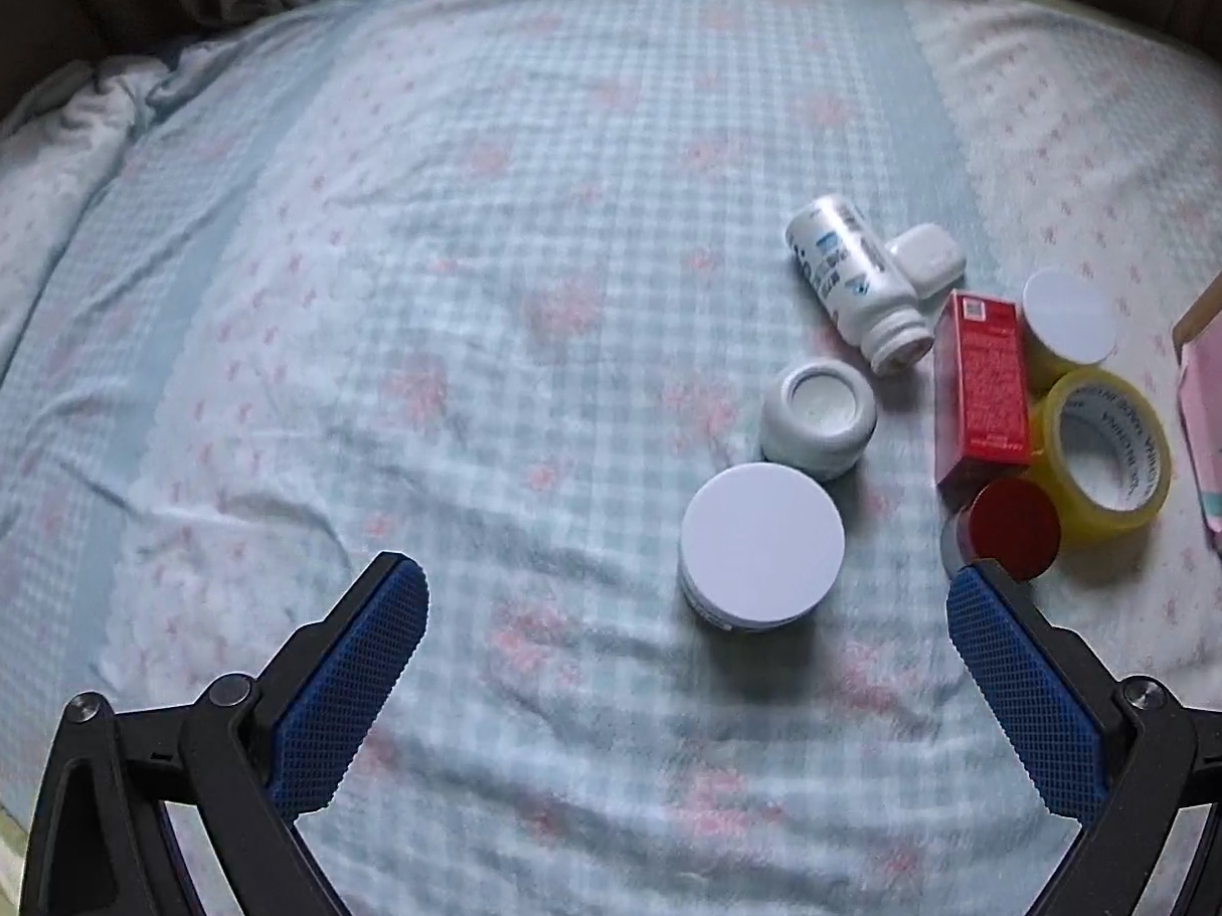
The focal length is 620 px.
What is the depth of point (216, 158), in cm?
46.6
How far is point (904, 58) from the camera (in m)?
0.492
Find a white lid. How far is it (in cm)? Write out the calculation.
Pixel: (759, 534)
Edge pixels: (680, 546), (844, 546)
Span in pixels = 844 − 680 = 164 px
Real span ≈ 6.8 cm
Depth = focal length × real span / span in pixels = 620 × 6.8 / 164 = 25.7 cm
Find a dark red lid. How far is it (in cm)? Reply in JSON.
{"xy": [1011, 525], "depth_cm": 26.4}
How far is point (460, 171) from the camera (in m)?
0.427
